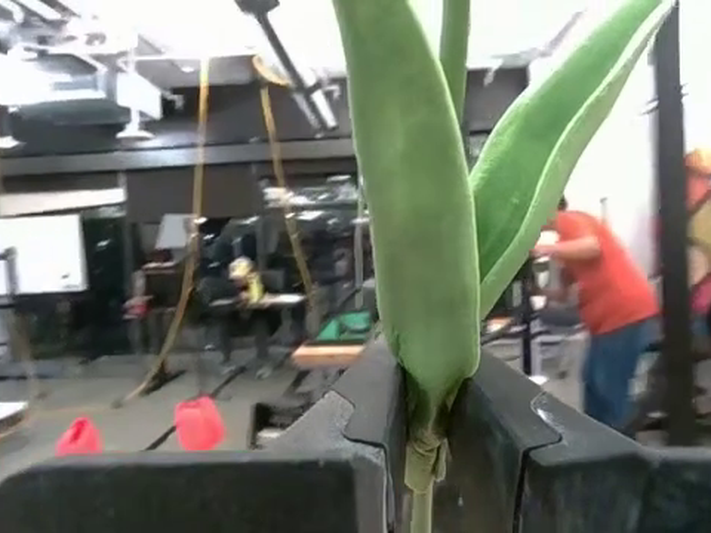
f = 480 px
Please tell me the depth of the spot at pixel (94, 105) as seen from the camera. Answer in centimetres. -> 445.2
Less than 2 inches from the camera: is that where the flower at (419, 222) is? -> No.
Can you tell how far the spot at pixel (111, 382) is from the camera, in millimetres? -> 4724
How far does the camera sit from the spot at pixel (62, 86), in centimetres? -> 421.9
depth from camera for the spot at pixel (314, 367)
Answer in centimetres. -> 210.1
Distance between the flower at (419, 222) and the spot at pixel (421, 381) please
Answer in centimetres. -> 2.9
